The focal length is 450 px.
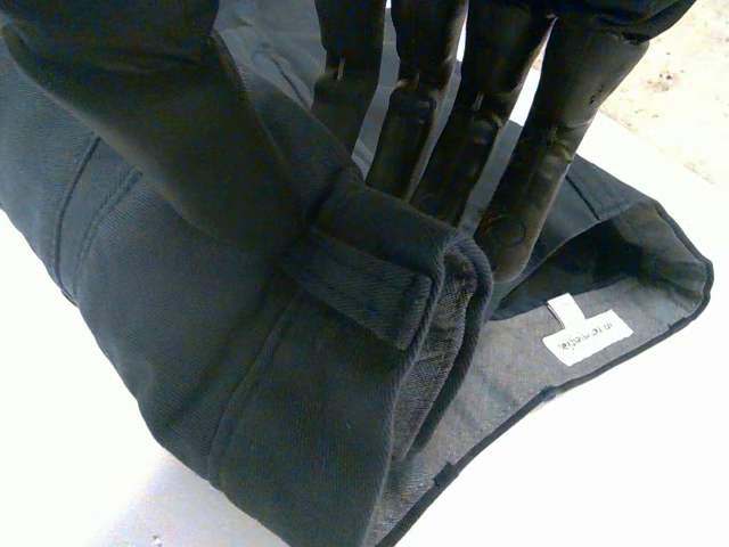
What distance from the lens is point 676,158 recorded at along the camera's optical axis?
0.61 m

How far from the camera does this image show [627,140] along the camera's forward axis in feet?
1.95

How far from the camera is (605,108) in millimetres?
647

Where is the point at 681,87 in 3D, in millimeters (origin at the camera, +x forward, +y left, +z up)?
(585, -423, 240)

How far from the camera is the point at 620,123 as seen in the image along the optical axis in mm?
640

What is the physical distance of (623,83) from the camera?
0.62 metres

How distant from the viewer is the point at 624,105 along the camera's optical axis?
2.069 ft

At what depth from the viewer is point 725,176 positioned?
58.6cm

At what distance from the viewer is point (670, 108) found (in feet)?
1.97

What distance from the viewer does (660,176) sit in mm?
534
